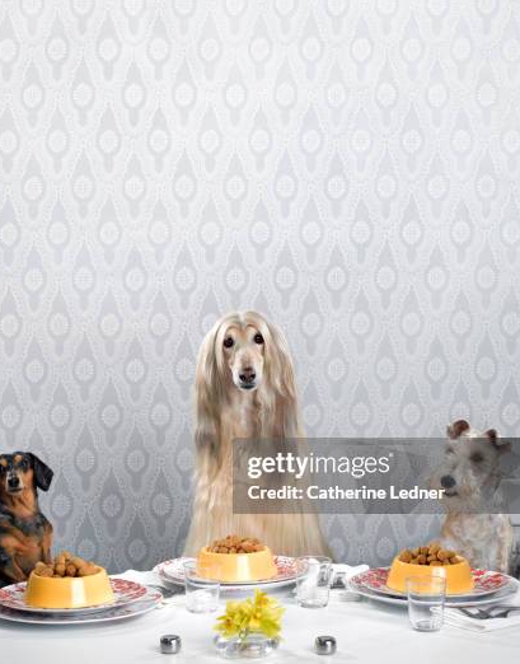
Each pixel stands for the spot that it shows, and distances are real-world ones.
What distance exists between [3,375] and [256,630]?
2153 mm

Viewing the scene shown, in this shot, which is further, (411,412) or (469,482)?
(411,412)

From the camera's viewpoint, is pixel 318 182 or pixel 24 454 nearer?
pixel 24 454

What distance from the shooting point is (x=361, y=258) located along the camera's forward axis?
3.21 meters

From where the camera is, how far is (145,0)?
3.23 meters

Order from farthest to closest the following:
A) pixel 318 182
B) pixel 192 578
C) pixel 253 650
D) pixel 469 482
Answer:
pixel 318 182 → pixel 469 482 → pixel 192 578 → pixel 253 650

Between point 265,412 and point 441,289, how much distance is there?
103 centimetres

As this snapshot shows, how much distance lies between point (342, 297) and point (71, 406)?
3.53ft

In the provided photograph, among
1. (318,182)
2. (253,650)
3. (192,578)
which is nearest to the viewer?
(253,650)

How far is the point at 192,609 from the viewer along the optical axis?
64.2 inches

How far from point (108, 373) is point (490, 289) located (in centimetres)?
143

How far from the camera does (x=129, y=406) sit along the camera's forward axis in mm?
3235

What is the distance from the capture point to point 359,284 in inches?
126

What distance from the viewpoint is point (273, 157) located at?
3215 millimetres

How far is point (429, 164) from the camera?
3.21m

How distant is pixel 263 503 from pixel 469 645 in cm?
108

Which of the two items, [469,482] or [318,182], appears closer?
[469,482]

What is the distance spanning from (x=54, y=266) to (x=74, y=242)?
0.12m

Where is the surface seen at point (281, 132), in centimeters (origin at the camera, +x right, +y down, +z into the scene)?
(8, -72, 322)

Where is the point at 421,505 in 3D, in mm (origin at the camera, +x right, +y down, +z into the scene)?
(598, 642, 3261)

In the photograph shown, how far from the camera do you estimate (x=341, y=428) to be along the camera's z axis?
322 centimetres

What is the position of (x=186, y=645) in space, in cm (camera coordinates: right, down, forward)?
(-12, 51, 143)

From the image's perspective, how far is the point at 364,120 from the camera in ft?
10.5
